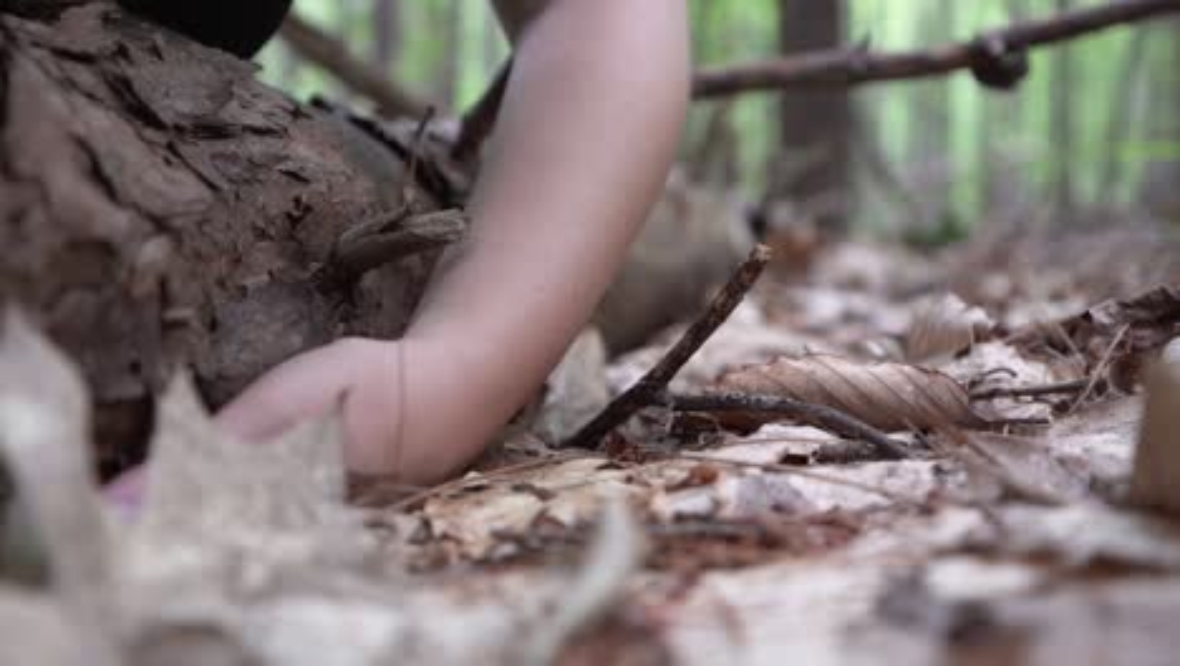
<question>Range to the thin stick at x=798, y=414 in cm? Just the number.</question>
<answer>66.1</answer>
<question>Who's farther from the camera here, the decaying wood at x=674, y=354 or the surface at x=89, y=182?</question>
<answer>decaying wood at x=674, y=354</answer>
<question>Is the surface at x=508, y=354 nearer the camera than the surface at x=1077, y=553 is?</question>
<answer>no</answer>
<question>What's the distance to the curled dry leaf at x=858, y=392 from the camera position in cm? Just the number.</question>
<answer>70.4</answer>
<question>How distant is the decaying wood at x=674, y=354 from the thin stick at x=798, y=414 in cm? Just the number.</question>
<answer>4.9</answer>
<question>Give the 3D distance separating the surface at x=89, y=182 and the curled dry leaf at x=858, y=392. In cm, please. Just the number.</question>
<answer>30.5</answer>
